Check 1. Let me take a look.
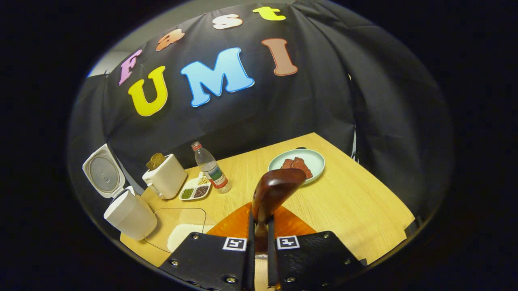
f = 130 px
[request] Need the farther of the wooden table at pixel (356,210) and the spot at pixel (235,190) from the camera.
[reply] My answer is the spot at pixel (235,190).
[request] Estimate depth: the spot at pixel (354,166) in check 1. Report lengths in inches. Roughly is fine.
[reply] It's about 13 inches away.
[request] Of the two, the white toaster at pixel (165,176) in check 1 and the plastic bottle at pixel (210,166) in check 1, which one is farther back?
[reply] The white toaster is deeper.
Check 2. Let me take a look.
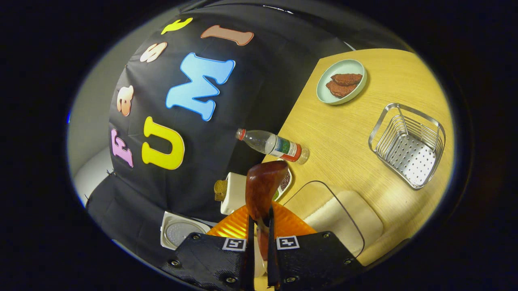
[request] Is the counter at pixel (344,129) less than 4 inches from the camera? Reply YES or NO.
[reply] NO
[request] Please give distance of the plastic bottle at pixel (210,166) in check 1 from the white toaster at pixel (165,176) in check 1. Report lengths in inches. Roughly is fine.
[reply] My estimate is 11 inches.
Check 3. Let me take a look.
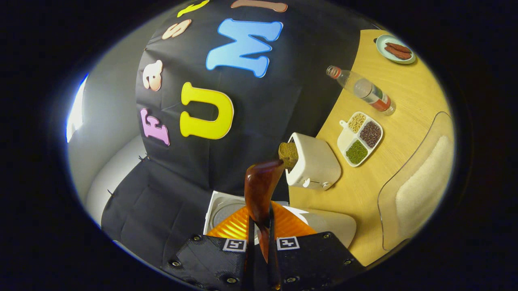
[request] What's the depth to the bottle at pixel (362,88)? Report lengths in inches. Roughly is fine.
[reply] Somewhere near 7 inches.
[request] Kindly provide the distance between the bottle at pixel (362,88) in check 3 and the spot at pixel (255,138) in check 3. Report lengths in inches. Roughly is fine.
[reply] About 21 inches apart.
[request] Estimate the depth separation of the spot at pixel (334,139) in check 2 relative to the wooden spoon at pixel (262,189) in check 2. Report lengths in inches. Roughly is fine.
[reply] My estimate is 8 inches.
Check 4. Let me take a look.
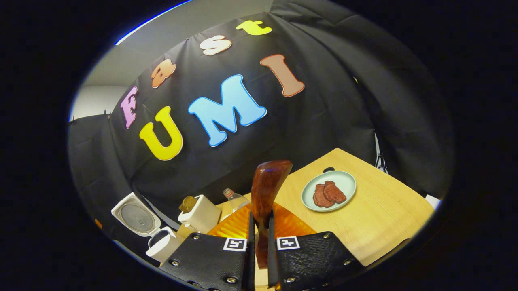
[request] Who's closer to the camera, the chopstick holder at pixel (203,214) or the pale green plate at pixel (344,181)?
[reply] The pale green plate, it seems.
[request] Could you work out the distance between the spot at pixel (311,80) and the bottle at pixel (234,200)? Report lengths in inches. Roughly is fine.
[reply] Best guess: 29 inches.
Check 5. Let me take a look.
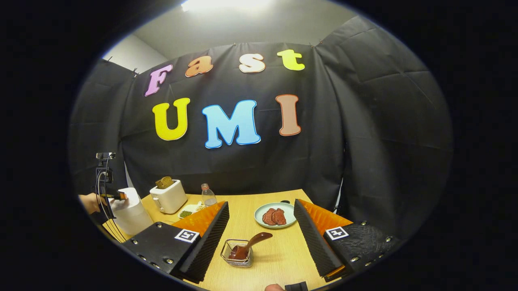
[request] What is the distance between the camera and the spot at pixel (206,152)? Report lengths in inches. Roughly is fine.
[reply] About 30 inches.
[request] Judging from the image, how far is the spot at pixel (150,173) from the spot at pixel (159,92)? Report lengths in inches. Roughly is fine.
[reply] I get 29 inches.
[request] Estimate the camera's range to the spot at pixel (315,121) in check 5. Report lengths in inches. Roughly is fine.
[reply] The depth is 31 inches.
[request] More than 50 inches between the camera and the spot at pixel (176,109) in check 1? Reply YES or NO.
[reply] NO
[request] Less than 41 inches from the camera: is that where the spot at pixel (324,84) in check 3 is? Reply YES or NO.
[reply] YES
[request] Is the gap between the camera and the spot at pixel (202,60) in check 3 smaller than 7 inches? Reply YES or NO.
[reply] NO
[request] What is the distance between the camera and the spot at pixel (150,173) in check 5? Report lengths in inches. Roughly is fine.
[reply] It's roughly 29 inches from the lens.
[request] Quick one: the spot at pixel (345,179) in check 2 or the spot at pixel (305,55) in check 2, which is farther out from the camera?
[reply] The more distant is the spot at pixel (305,55) in check 2.
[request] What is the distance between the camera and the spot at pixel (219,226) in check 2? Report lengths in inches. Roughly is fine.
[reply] Somewhere near 3 inches.
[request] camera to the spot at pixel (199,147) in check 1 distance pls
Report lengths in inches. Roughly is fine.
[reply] 15 inches, roughly.
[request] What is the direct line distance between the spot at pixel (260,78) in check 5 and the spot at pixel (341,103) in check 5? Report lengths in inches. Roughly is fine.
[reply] approx 23 inches
